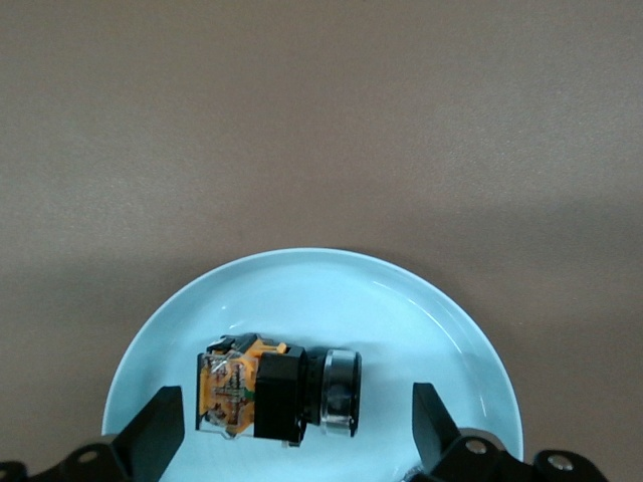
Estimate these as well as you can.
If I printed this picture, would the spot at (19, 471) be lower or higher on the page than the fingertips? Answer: lower
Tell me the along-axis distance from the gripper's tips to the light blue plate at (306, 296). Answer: approximately 2.1 centimetres
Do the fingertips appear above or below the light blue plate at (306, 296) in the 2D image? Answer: below
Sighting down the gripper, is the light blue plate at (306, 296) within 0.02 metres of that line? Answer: no
